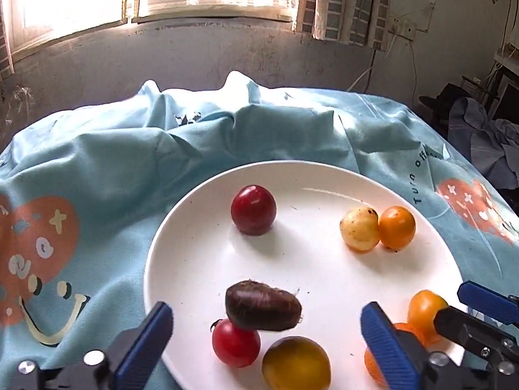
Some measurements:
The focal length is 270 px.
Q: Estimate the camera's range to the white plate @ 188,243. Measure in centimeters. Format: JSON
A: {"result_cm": 20.4}
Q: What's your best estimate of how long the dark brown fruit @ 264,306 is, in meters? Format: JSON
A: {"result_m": 0.039}
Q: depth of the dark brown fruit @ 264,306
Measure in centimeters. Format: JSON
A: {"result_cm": 12.6}
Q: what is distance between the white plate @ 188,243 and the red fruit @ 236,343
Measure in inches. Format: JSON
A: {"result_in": 3.7}
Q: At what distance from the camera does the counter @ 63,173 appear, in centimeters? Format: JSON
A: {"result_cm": 18.8}
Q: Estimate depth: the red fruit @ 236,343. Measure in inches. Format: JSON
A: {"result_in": 5.7}
